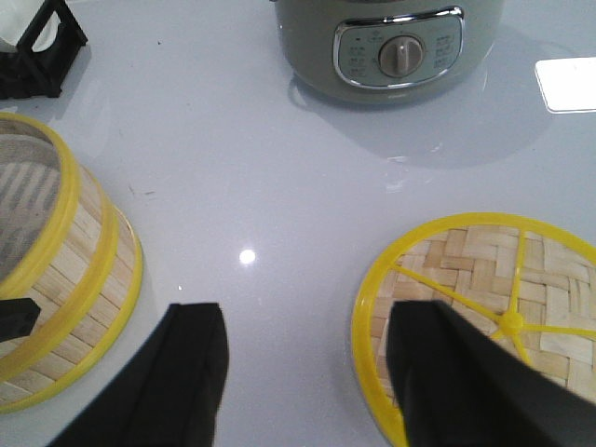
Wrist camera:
### From the camera's point of view, which is nearer: the surface at <397, 61> or the surface at <246, 79>?
The surface at <397, 61> is nearer the lens.

### Locate the woven lid and estimate the distance from the camera (meters). If it isn't there, say "can't see it".
<483, 306>, 0.337 metres

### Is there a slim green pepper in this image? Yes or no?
No

### Say how far the surface at <554, 173> is from the surface at <358, 31>. In meters, please.
Approximately 0.229 metres.

